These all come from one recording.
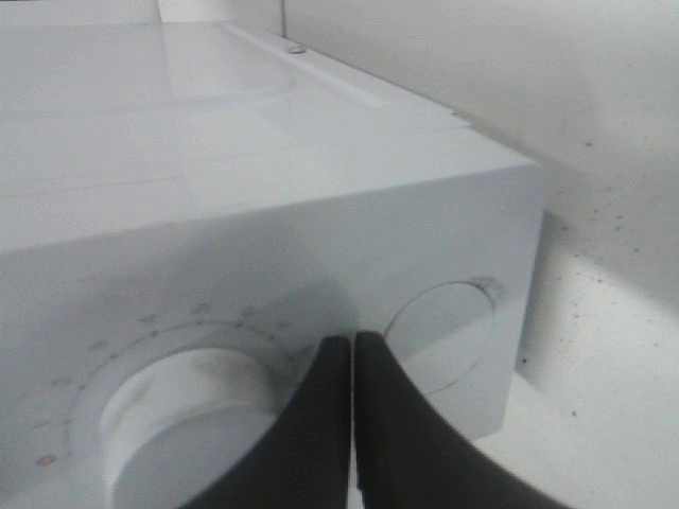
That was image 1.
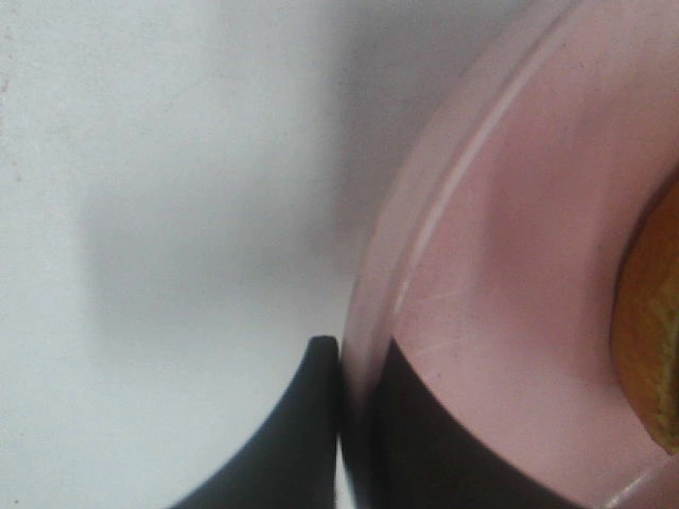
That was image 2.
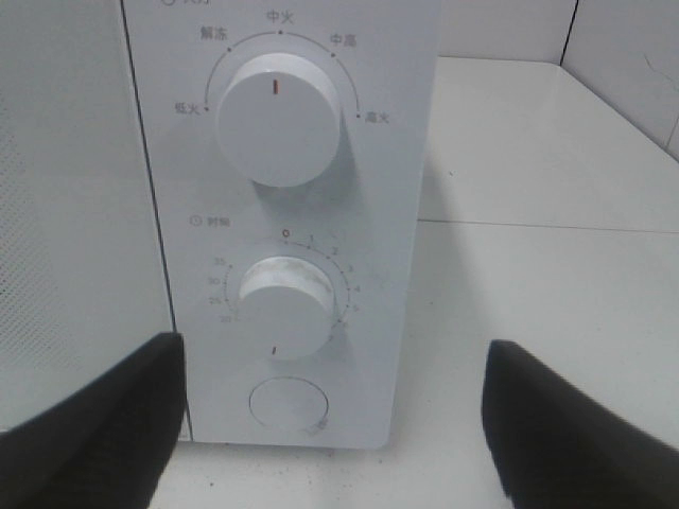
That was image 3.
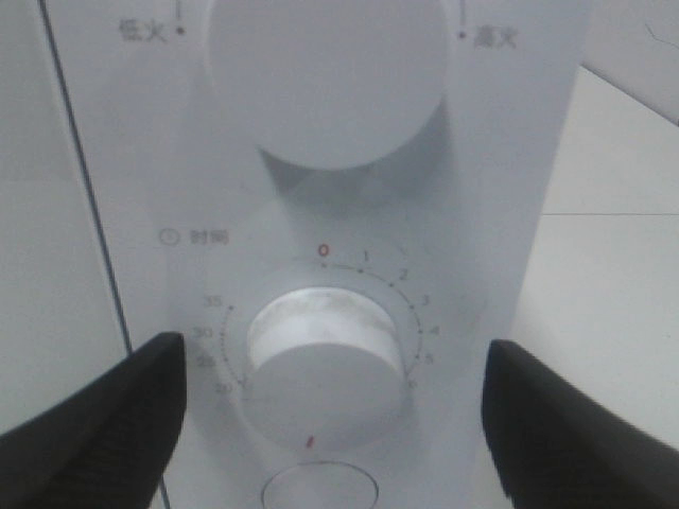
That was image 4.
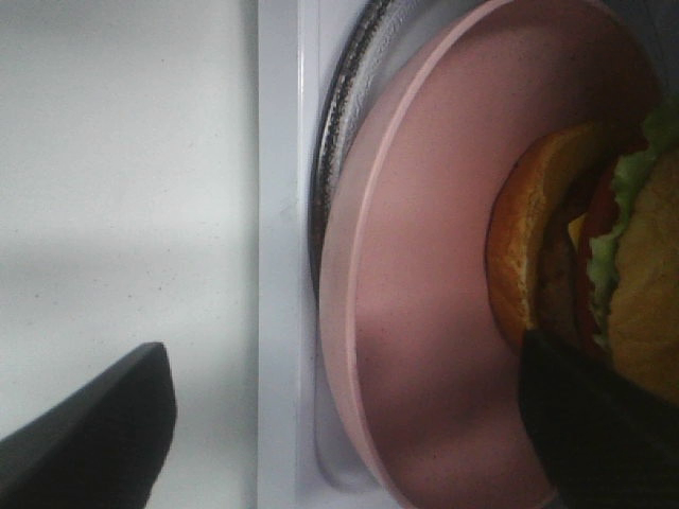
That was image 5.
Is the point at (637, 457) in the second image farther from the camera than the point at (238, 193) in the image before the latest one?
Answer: Yes
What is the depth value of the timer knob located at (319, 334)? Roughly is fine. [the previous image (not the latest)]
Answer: 0.11 m
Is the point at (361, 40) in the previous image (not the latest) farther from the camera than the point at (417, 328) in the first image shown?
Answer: No
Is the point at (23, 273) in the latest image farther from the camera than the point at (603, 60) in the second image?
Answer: Yes
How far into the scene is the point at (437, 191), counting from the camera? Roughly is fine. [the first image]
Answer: 0.11 m
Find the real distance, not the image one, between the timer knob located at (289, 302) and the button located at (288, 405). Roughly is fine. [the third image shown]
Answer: 0.07 m
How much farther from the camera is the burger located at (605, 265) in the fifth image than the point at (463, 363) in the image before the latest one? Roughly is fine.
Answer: 0.04 m
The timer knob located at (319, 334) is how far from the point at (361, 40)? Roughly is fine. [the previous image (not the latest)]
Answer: 0.06 m
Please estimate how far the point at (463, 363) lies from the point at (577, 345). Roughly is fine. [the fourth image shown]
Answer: 0.18 m
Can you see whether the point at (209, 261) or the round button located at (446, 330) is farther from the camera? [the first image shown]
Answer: The round button located at (446, 330)
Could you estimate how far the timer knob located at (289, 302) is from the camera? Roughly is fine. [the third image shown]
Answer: 0.19 m
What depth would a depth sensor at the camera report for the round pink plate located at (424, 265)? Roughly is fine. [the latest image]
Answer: 0.21 m
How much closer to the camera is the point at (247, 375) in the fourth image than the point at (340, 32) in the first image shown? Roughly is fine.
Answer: 0.16 m
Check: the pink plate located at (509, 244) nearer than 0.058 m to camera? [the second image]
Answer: No
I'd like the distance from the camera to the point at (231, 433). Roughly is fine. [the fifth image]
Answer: 0.22 m
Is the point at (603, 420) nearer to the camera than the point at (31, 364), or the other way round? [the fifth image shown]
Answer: The point at (603, 420)
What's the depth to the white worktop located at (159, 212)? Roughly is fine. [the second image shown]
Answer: 0.13 m
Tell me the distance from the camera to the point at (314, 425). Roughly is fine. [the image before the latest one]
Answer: 0.12 m
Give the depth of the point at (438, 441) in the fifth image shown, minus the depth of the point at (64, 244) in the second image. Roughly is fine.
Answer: 0.08 m
